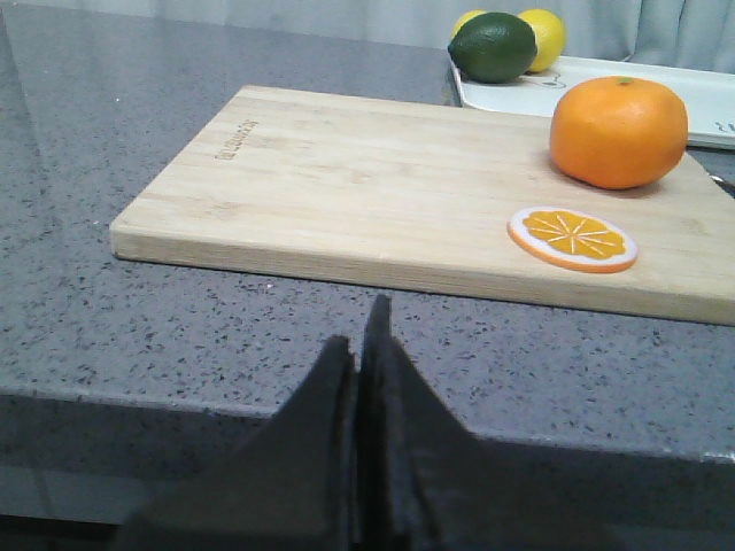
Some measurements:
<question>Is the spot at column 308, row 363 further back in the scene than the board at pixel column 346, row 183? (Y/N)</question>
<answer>N.</answer>
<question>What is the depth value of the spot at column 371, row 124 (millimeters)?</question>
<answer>397 millimeters.</answer>
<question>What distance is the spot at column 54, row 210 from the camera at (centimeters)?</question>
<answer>About 28.7 centimeters.</answer>
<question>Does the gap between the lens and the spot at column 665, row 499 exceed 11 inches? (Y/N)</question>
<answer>N.</answer>
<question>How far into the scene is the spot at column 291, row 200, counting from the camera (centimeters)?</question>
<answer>Somewhere near 28.4 centimeters.</answer>
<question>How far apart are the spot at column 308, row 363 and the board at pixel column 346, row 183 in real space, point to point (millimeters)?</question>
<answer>I get 128 millimeters.</answer>
